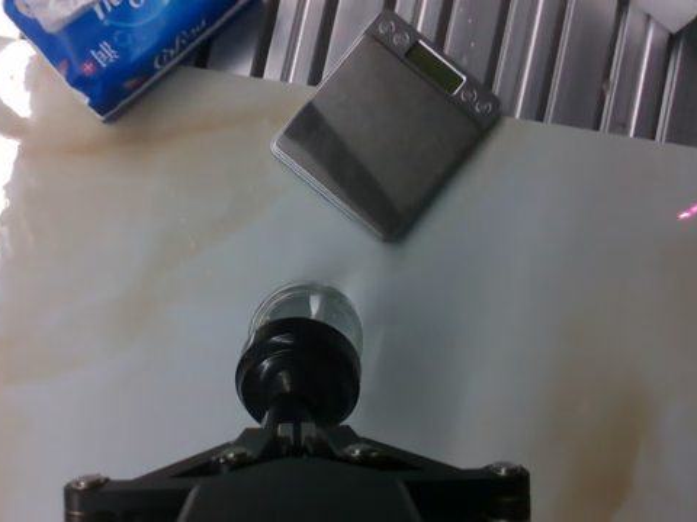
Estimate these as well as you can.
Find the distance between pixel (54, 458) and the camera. 42.8 cm
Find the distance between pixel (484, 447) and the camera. 44.5 cm
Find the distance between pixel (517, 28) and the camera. 46.6 cm
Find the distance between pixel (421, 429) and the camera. 44.3 cm
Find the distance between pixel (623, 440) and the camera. 45.3 cm
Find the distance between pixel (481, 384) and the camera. 44.9 cm
